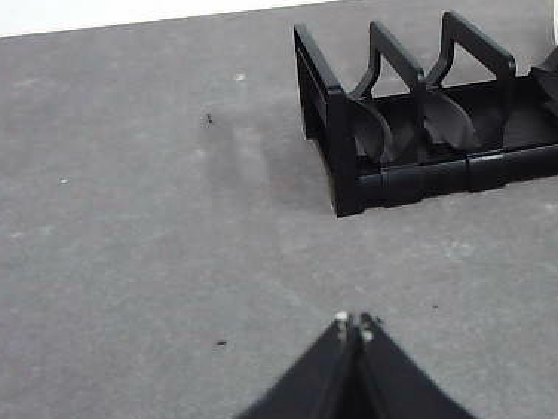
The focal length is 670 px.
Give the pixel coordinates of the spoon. I can't answer that: there isn't a spoon in the photo.
camera to the spot at pixel x=57, y=394 distance pls 29.6 cm
need distance the spot at pixel x=94, y=33 to the spot at pixel x=270, y=63 22.2 cm
